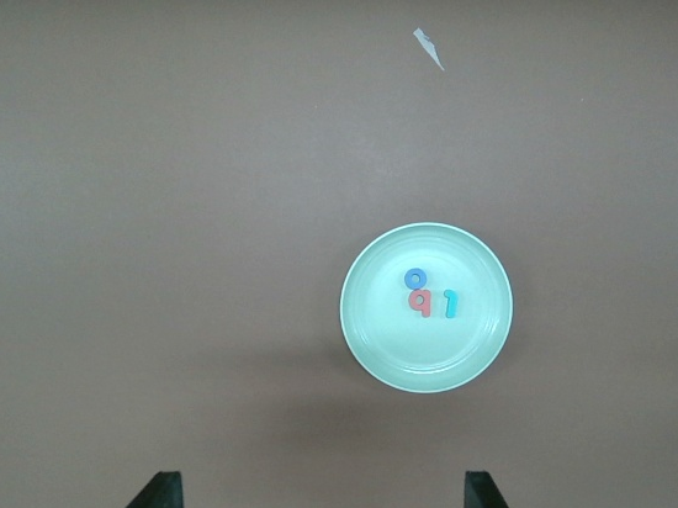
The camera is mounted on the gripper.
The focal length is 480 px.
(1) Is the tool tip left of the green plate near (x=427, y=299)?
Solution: yes
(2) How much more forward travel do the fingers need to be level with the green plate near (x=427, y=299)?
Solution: Approx. 402 millimeters.
